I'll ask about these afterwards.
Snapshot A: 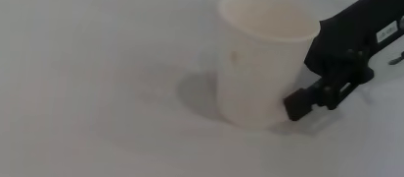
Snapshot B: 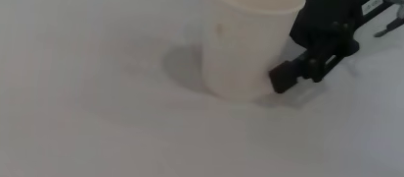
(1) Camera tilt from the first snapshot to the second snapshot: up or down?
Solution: down
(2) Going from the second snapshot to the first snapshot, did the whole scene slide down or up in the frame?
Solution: down
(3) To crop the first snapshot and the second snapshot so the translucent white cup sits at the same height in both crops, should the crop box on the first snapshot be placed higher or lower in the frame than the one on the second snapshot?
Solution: lower
